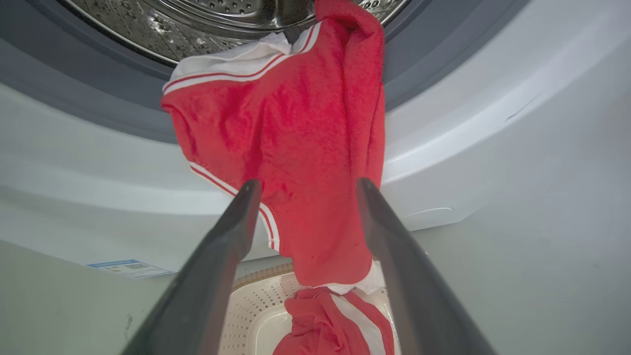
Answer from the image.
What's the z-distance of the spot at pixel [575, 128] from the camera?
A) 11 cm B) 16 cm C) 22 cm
C

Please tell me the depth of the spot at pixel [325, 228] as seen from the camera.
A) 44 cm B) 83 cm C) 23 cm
C

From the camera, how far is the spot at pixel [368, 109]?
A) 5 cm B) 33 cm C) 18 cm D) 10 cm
C

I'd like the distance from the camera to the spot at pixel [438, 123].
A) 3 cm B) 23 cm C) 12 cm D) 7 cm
B

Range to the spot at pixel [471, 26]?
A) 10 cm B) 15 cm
B

